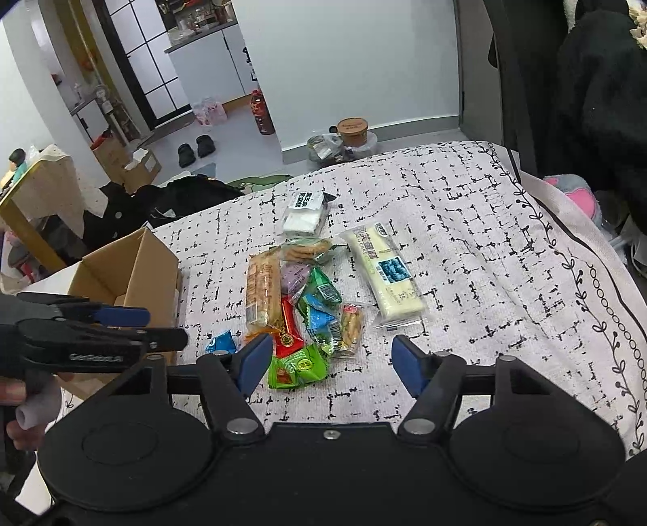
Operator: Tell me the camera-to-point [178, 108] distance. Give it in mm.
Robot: 2535 millimetres
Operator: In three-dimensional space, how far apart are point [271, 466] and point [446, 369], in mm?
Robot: 59 millimetres
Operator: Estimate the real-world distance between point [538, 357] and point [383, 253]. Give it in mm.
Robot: 189 millimetres
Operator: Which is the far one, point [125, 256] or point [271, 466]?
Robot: point [125, 256]
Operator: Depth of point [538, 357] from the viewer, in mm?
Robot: 207 millimetres
